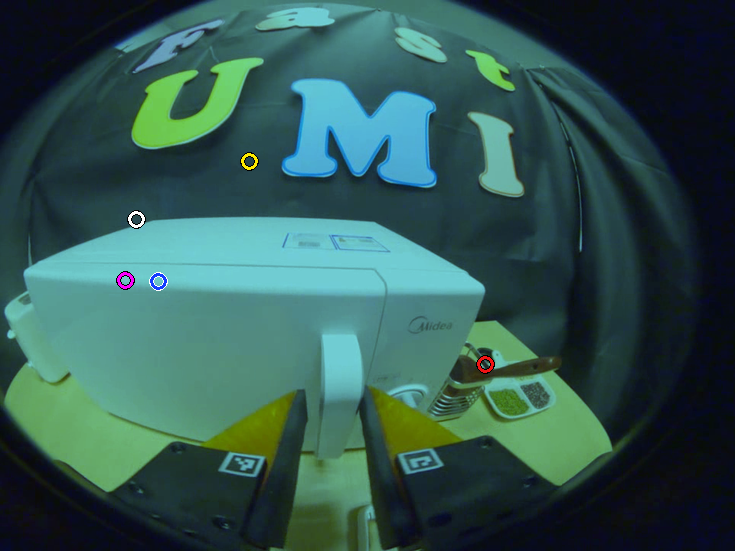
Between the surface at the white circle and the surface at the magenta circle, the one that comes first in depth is the surface at the magenta circle.
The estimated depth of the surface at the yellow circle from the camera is 435 mm.
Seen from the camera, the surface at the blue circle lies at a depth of 103 mm.
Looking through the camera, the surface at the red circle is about 294 mm away.
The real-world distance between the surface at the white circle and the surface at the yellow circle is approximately 316 mm.
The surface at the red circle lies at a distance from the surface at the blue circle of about 371 mm.
